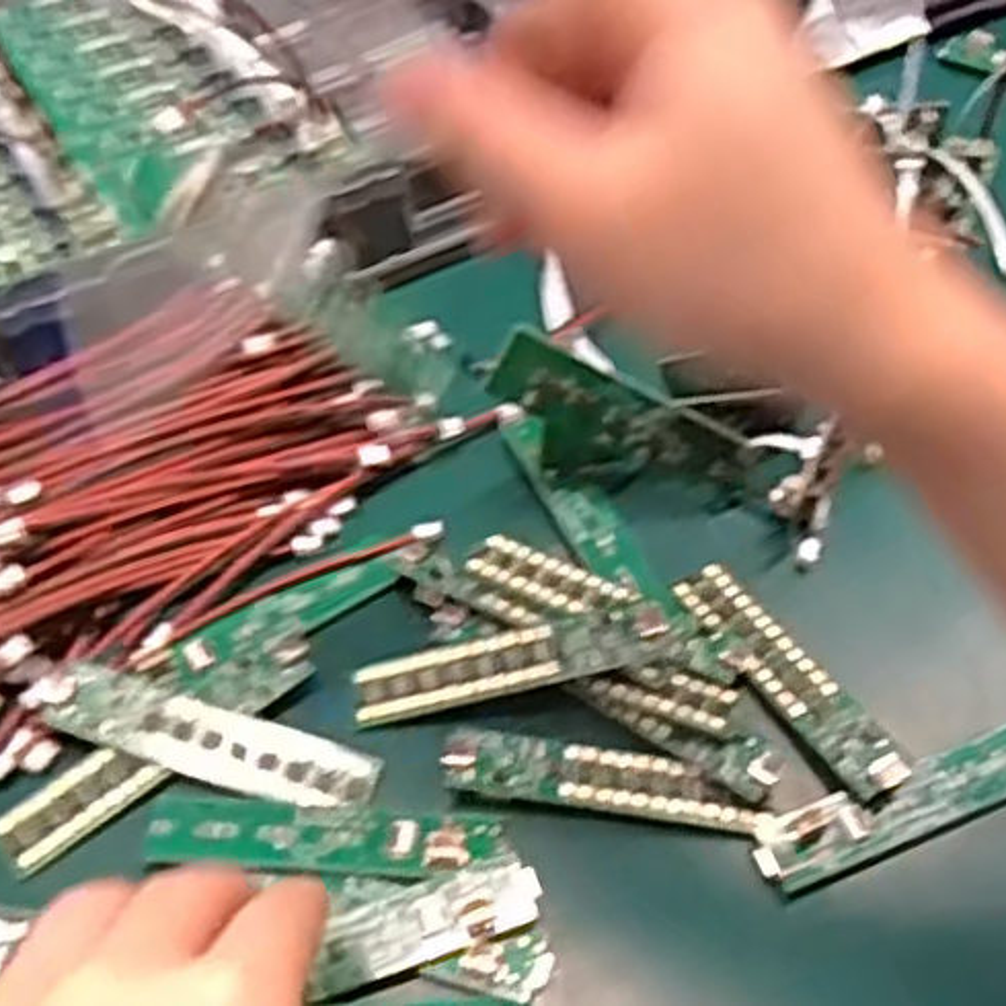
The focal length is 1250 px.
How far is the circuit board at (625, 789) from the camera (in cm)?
31.4
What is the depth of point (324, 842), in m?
0.298
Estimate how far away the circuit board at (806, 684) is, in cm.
33.7
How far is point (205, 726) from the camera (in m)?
0.312
